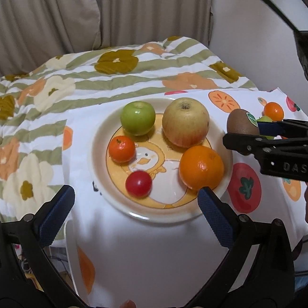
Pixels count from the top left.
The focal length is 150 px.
Prompt: How far off is the plate at (x=100, y=165) from whoever took this picture?
Response: 18.5 centimeters

Prompt: For a two-finger grasp, how wide is the cherry tomato at (x=138, y=184)?
Response: 3.1 centimeters

Prompt: how far away is the plate at (x=100, y=165) from the cherry tomato at (x=138, y=184)
Response: 5.8 centimeters

